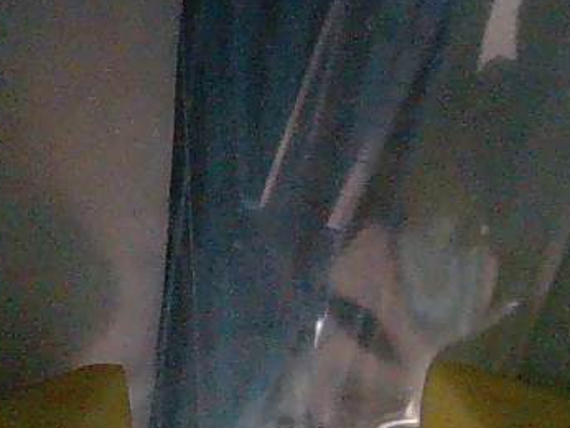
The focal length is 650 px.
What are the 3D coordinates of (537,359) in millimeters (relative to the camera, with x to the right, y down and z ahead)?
(33, 19, 87)

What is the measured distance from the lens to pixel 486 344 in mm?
91

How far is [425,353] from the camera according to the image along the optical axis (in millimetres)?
98

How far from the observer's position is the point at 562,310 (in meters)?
0.083

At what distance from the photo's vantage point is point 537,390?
3.19 inches

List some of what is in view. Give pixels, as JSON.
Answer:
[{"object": "clear plastic-wrapped packet", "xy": [364, 167]}]

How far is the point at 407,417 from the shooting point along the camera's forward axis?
10.1 centimetres

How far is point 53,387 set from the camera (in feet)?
0.271

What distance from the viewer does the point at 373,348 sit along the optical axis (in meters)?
0.102

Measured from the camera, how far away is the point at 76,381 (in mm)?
84
